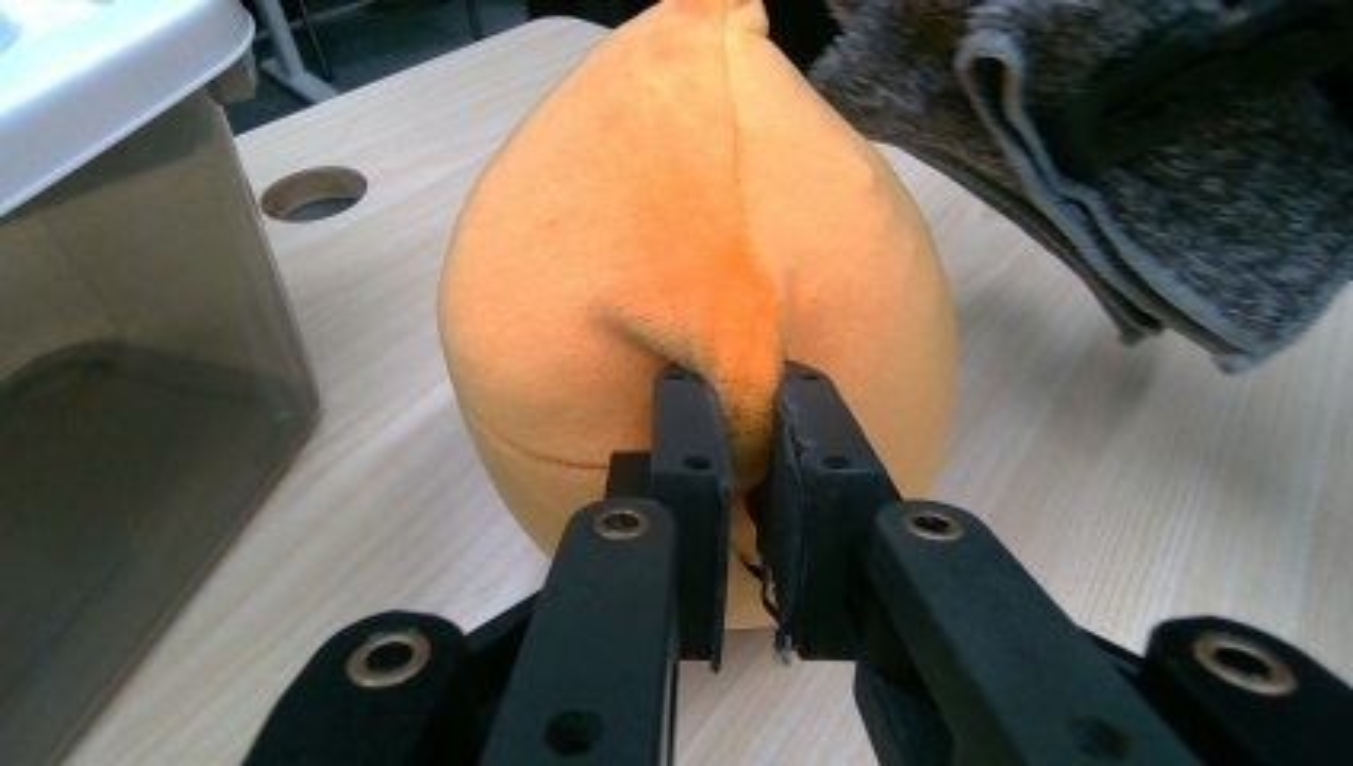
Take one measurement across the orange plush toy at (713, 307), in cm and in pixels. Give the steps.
Real size ≈ 9.4 cm
Edge pixels: (493, 479), (891, 169)
Apparent size = √((891 − 493)² + (479 − 169)²) = 504 px
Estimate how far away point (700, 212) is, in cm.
10.7
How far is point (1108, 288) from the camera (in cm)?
20.3
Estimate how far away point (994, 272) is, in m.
0.304
